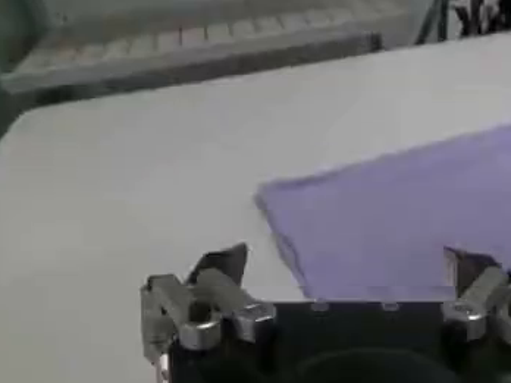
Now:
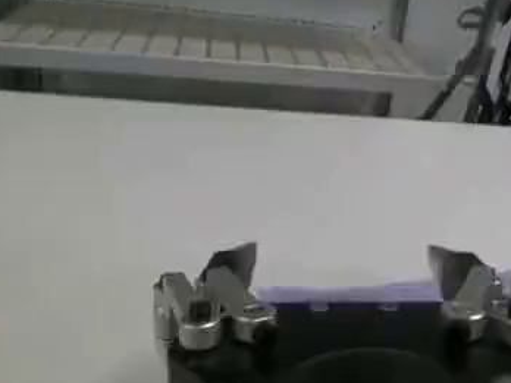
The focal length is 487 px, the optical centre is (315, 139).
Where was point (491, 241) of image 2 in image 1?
[426, 128]
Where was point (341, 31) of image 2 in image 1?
out of view
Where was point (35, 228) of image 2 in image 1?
[112, 183]
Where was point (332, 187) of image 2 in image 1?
[309, 116]
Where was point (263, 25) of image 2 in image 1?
[250, 0]
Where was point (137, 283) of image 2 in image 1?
[184, 199]
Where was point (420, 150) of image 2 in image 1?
[379, 76]
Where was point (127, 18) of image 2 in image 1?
[132, 23]
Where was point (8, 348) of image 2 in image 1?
[118, 243]
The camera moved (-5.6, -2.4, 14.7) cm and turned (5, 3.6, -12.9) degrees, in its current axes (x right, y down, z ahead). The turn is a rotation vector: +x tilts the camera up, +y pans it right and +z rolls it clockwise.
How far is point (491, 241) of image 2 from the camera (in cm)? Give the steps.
In image 1: (426, 128)
Lens distortion: small
With the camera's turn undone = (426, 128) rotated by (-5, -3.6, 12.9) degrees = (390, 192)
Parallax in x = 390 − 491 = -101 px
Pixels from centre = 390 − 315 = 75 px
Depth = (focal length × move right − pixels from centre × move ahead) / parallax = (487 × (-5.6) − 75 × 14.7) / (-101) = (-2727.2 − 1102.5) / (-101) = -3829.7 / (-101) = 37.9 cm
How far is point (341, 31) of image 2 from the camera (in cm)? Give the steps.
In image 1: out of view, so can't triangulate
Depth ≈ 127.6 cm
